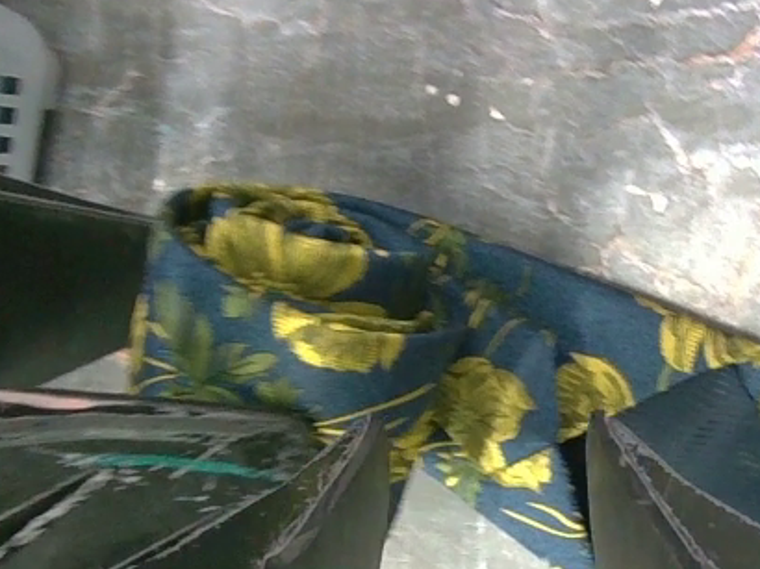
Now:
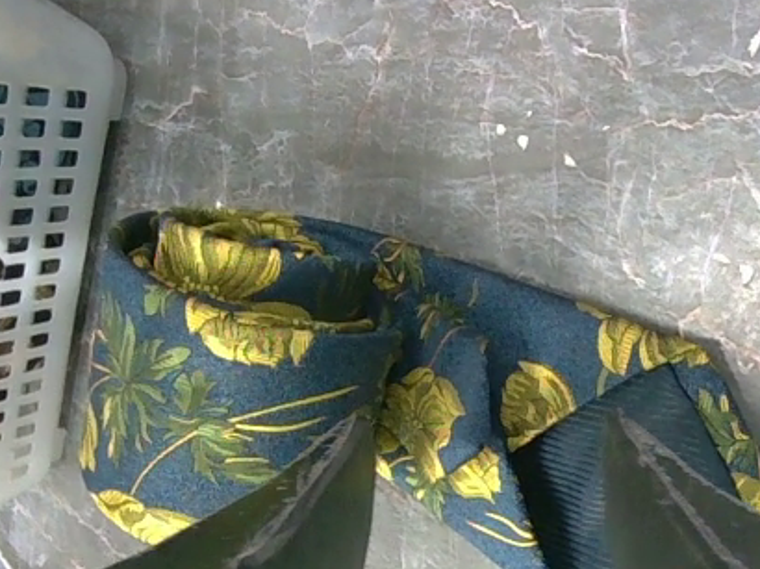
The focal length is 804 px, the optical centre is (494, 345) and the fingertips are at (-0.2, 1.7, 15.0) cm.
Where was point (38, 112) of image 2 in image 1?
out of view
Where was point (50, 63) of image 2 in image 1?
out of view
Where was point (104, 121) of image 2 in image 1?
[39, 109]
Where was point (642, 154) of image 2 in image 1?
[562, 102]
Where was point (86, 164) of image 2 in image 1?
[21, 151]
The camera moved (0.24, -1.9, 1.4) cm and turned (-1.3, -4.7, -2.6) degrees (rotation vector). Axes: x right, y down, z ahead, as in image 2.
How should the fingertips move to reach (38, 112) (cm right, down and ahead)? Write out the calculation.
Same point in image 1: out of view, so can't triangulate
Depth ≈ 25.5 cm
Right of the camera ≈ -14.6 cm
Down from the camera ≈ -7.5 cm
From the fingertips = (right, down, depth) - fingertips = (-14.6, -7.5, 25.5) - (-0.2, 1.7, 15.0) = (-14.4, -9.2, 10.5) cm
Between the fingers? no
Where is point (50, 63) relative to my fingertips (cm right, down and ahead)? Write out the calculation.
Same point in image 1: out of view, so can't triangulate
Depth ≈ 25.3 cm
Right of the camera ≈ -14.1 cm
Down from the camera ≈ -9.0 cm
From the fingertips = (right, down, depth) - fingertips = (-14.1, -9.0, 25.3) - (-0.2, 1.7, 15.0) = (-13.9, -10.7, 10.3) cm
Between the fingers? no
